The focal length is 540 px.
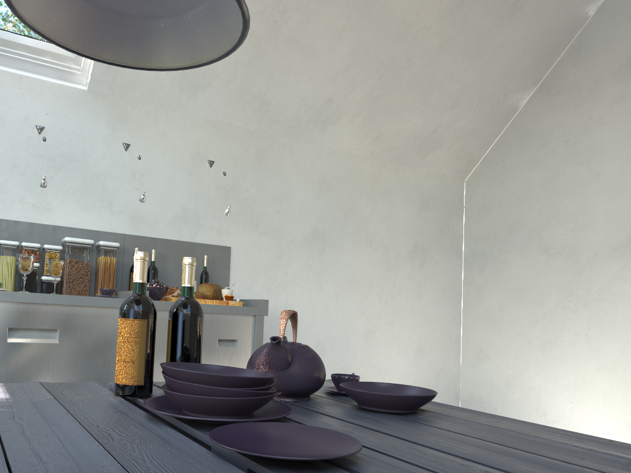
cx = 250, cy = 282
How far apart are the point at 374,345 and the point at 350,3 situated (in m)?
2.55

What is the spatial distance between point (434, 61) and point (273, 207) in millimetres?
1616

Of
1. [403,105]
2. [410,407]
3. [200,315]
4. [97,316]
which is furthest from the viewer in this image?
[403,105]

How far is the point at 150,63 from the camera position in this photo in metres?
1.17

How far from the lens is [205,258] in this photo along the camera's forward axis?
12.0ft

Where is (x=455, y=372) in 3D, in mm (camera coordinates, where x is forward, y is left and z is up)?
(4898, -1865, -822)

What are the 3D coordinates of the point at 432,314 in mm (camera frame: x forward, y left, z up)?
(4788, -1631, -284)

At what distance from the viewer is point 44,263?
312cm

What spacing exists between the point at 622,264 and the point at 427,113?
70.4 inches

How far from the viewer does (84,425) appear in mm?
934

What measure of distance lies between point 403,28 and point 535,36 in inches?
46.0

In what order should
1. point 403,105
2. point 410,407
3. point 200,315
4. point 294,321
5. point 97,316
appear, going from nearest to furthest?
point 410,407, point 200,315, point 294,321, point 97,316, point 403,105

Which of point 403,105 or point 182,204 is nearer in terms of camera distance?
point 182,204

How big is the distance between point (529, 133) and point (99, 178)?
351 cm

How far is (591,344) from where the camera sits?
394 cm

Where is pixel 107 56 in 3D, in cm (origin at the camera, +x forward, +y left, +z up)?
(115, 30, 48)

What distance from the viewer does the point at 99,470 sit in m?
0.69

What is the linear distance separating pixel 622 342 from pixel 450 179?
1956 mm

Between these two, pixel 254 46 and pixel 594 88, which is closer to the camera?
pixel 254 46

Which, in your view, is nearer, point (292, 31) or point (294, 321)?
point (294, 321)

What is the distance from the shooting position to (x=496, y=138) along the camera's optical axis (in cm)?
476

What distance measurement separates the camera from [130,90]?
3.49 metres

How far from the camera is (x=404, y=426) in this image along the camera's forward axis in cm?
109
